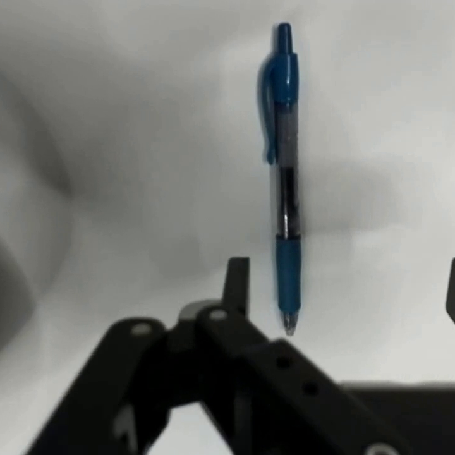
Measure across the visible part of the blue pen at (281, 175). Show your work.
Physical size ≈ 13.7 cm
Edge pixels: (278, 25), (284, 325)
Apparent size = √((284 − 278)² + (325 − 25)²) = 300 px
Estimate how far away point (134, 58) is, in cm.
17.6
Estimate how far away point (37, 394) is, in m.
0.221
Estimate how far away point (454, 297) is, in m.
0.158
